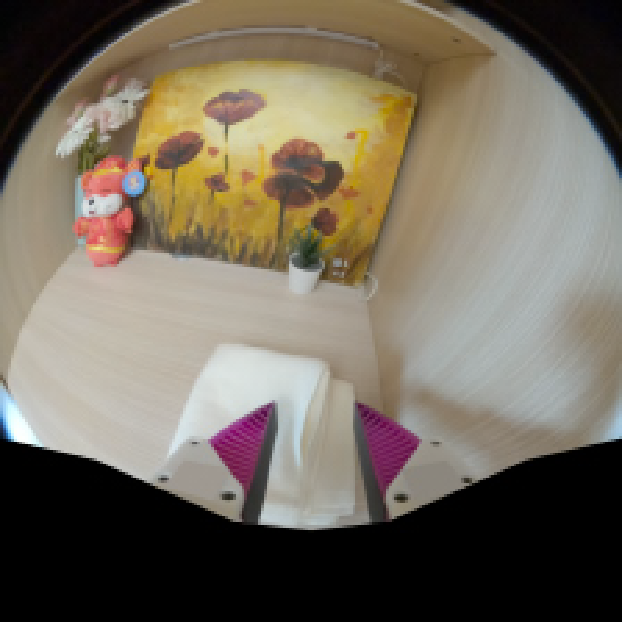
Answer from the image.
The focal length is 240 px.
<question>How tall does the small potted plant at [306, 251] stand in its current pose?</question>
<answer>9.5 cm</answer>
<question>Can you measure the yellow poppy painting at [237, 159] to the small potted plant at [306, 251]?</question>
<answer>19.5 cm</answer>
